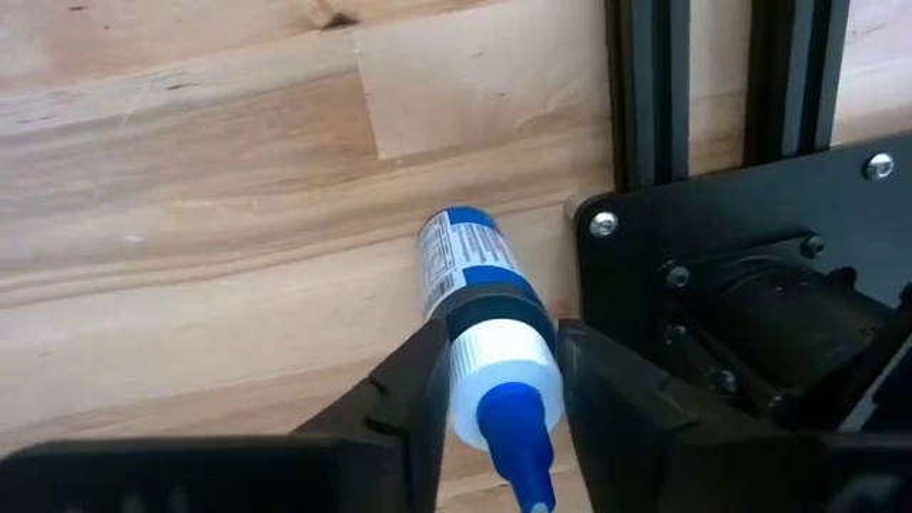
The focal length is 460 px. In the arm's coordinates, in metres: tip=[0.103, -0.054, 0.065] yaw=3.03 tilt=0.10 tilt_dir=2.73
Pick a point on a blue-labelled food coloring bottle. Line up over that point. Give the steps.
Blue-labelled food coloring bottle: at (478, 308)
Where the gripper would land: (503, 336)
Error right in the image ~ -0.006 m
Error up in the image ~ 0.006 m
Image right, in the arm's axes = (cos(yaw), sin(yaw)) = (cos(3.03), sin(3.03)) = (-0.994, 0.111)
Image up, in the arm's axes = (-sin(yaw), cos(yaw)) = (-0.111, -0.994)
Move = error right * image right + error up * image up = -0.006 * (-0.994, 0.111) + 0.006 * (-0.111, -0.994) = (0.005, -0.007) m
New position = tip + move = (0.103, -0.054) + (0.005, -0.007) = (0.108, -0.061) m
Length of the move = sqrt(0.005**2 + (-0.007)**2) = 0.009 m
Lined up to begin with (within 0.02 m)? 0.009 < 0.02, so yes
